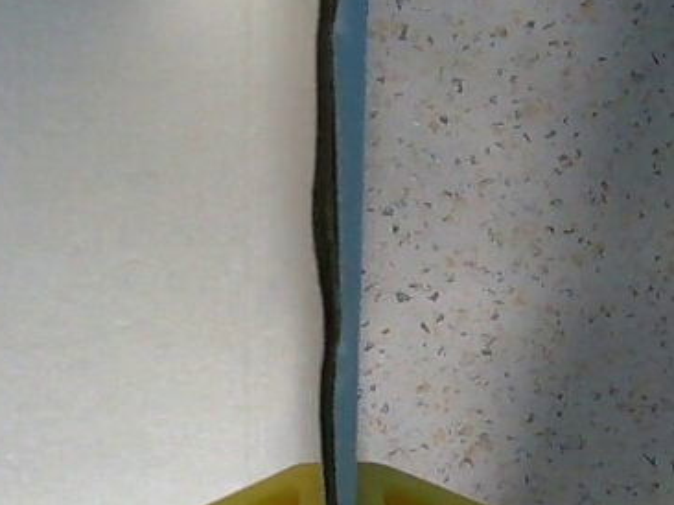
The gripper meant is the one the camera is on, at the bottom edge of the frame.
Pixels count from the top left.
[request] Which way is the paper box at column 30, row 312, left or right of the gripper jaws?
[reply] Left, judging by the image.
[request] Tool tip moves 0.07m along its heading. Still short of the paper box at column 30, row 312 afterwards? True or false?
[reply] true
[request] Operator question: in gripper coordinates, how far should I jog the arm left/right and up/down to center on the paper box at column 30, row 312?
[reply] You'd move 0.094m to the left and 0.046m down.
